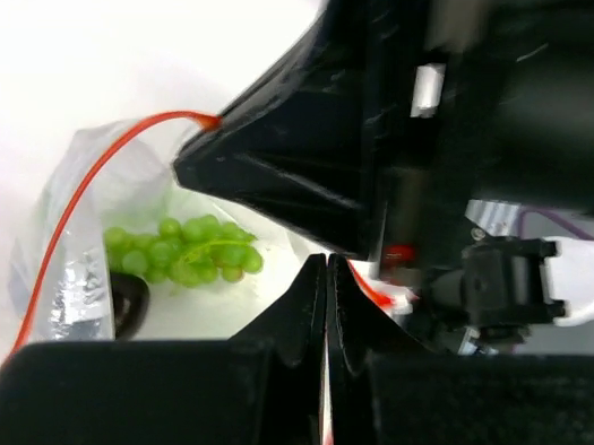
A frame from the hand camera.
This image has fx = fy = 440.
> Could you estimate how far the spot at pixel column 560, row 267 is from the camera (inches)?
Estimated at 13 in.
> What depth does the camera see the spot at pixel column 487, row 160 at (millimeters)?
Close to 91 mm.
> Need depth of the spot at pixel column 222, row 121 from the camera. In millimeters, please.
148 mm or so.
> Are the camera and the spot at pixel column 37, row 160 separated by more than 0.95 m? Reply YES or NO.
NO
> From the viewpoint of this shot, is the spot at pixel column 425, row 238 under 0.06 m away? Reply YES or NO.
NO
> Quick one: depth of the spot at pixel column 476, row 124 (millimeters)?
I'd estimate 83 mm.
